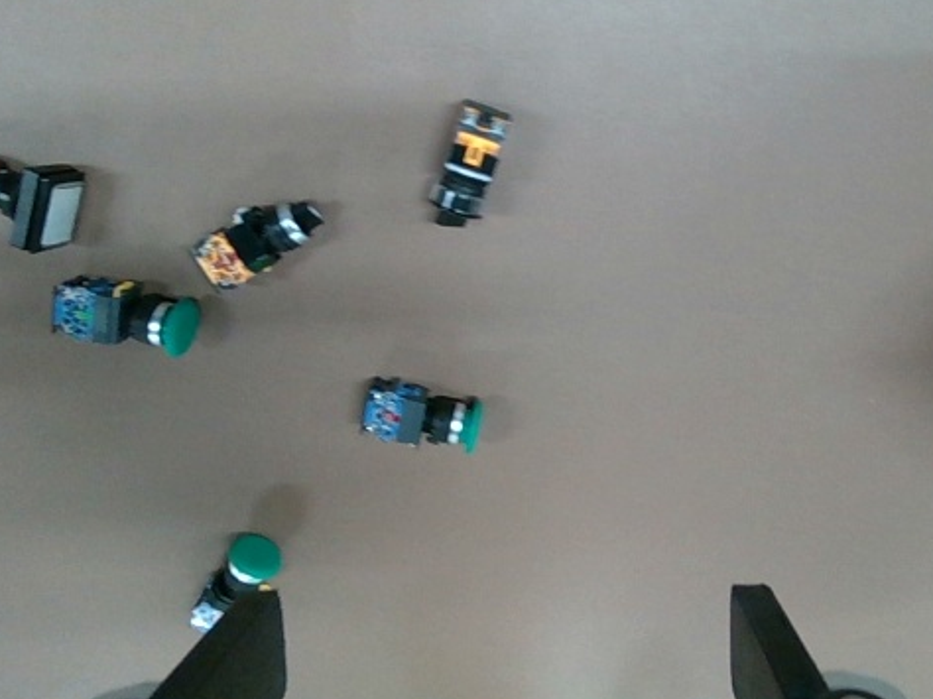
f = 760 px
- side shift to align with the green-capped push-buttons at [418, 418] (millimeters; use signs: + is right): -79
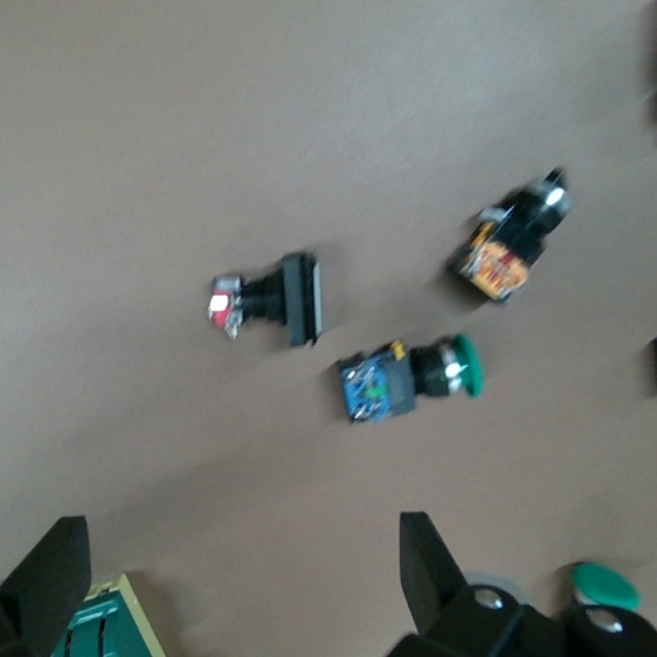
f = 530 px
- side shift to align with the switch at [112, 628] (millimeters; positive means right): -88
